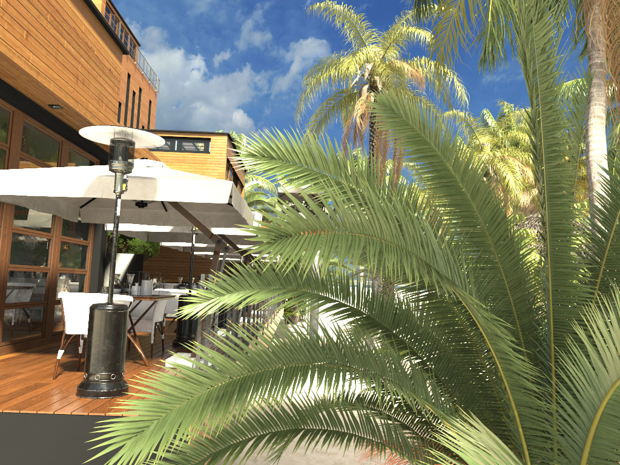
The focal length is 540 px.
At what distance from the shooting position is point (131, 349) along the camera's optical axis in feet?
23.4

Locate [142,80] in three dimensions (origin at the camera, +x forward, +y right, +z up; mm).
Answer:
(37544, -11708, 9932)

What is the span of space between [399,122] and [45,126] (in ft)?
16.1

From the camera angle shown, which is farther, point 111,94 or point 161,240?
point 161,240

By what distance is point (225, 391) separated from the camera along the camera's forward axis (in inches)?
99.1

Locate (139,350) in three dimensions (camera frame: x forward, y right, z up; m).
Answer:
(5.82, -1.85, -1.39)

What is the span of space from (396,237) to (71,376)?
3909 mm

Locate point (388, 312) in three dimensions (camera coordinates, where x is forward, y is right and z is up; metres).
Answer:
(3.78, 0.55, -0.63)

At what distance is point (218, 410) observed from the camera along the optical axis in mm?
2428

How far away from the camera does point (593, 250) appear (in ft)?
11.0

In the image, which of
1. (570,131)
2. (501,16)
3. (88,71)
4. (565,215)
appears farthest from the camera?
(501,16)

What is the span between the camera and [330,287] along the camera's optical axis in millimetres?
3857

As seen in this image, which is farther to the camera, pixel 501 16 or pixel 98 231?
pixel 501 16

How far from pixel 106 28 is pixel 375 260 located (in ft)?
25.7

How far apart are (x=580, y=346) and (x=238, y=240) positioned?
27.1 ft

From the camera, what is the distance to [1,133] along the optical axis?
599 cm

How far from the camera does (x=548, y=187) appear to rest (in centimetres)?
285

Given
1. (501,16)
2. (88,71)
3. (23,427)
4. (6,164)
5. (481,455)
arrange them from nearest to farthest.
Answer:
1. (481,455)
2. (23,427)
3. (6,164)
4. (88,71)
5. (501,16)

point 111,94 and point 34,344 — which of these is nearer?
point 34,344

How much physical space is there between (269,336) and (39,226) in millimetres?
5336

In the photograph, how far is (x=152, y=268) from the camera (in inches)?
862

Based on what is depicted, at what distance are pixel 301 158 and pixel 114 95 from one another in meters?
6.66

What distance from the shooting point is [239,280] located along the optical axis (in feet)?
13.1
